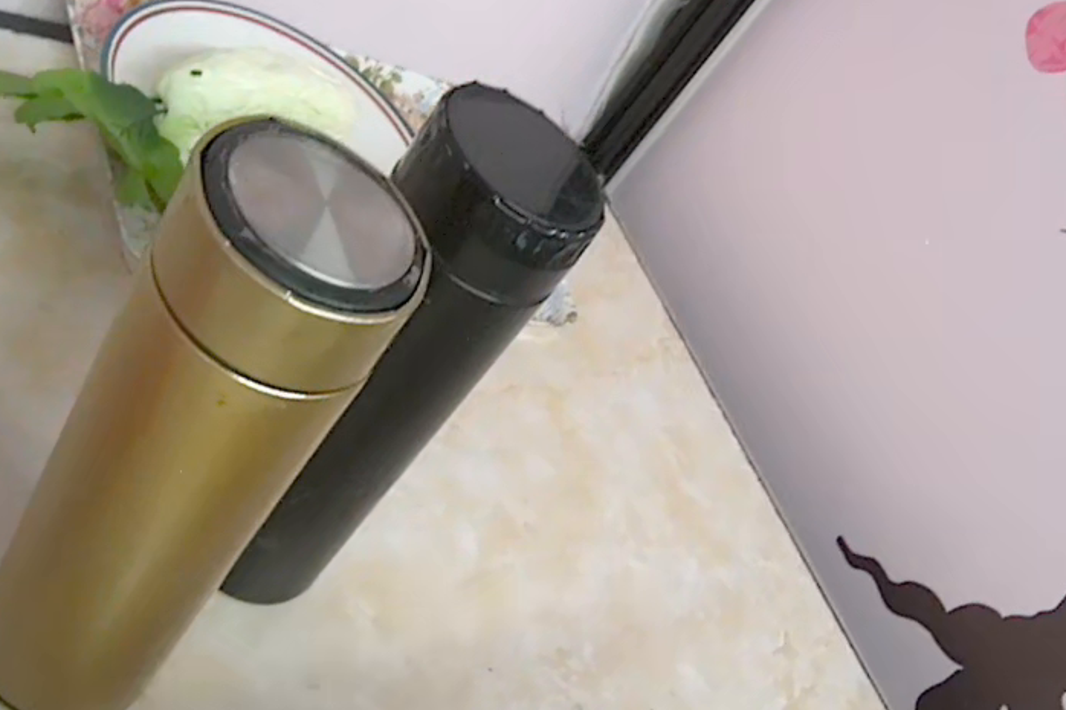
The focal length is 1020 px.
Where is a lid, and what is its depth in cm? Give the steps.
Pixel: (495, 176)
Edge pixels: (420, 136), (577, 256)
Size in the image = √((577 - 420)² + (256 - 136)²) = 198 px
True size ≈ 5.8 cm
Distance from the camera = focal length × true size / size in the image = 1020 × 5.8 / 198 = 29.9 cm
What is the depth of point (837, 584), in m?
0.79
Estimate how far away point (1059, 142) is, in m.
0.66
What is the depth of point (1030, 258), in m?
0.68
